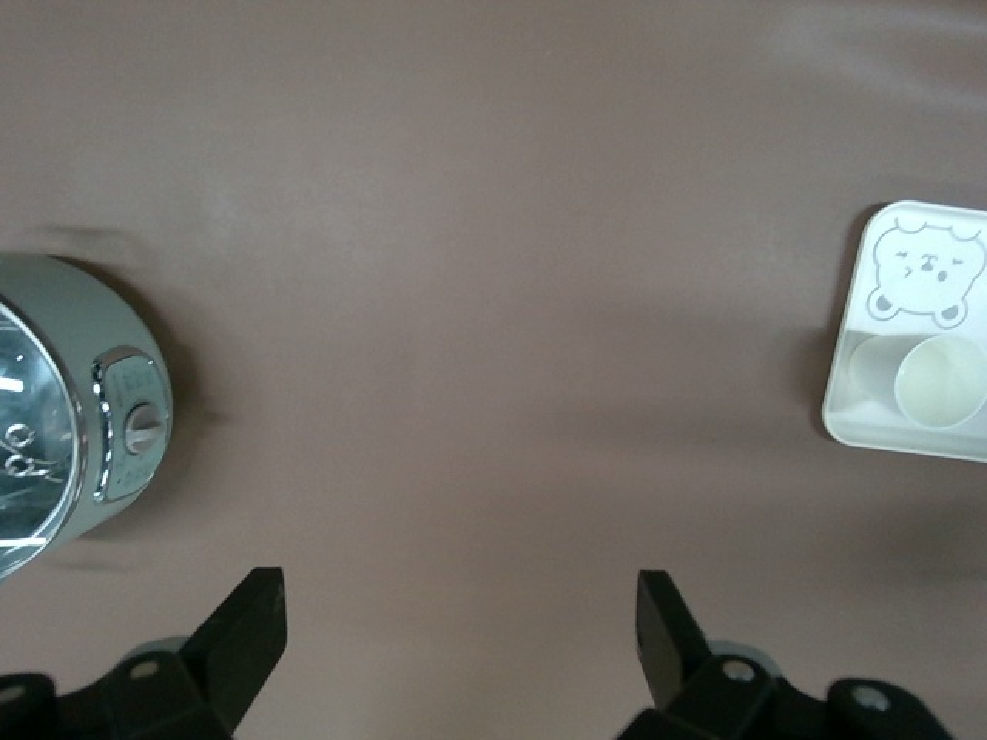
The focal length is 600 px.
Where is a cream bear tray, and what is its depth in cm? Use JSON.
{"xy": [919, 284], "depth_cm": 53.0}
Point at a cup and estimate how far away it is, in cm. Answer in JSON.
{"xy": [922, 376], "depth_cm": 46.3}
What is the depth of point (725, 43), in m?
0.498
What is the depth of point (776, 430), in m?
0.558
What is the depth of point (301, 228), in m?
0.521
